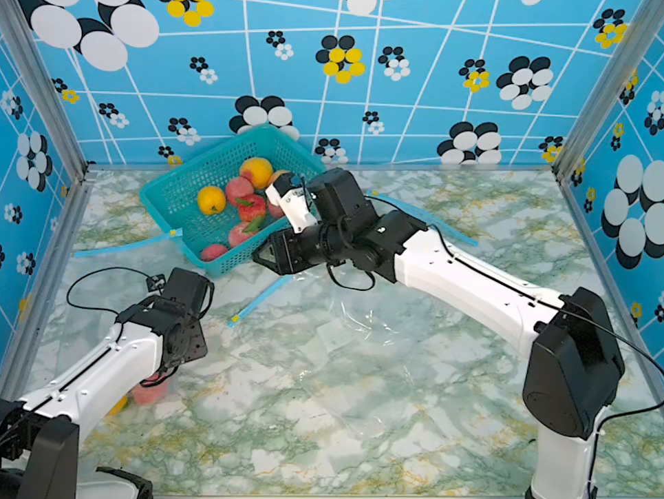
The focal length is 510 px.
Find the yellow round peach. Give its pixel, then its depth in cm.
(212, 199), 110.2 cm
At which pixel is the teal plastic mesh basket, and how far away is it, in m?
(175, 196), 1.104 m
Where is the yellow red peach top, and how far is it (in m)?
(256, 170), 1.142 m
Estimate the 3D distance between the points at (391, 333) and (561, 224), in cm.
50.1
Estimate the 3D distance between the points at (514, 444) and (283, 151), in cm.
72.8
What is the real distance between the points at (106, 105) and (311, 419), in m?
0.793
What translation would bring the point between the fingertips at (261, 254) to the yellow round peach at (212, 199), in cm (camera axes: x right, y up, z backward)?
-12.3, 9.8, -27.1
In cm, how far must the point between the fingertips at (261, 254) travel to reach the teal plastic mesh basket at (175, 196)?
35.7
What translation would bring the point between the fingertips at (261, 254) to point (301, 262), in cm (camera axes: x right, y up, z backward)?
6.4, -0.6, 8.1
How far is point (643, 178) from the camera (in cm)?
100.2
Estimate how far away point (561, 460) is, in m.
0.579
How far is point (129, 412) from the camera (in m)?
0.864
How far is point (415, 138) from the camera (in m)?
1.216
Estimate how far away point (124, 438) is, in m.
0.845
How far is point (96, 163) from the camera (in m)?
1.267
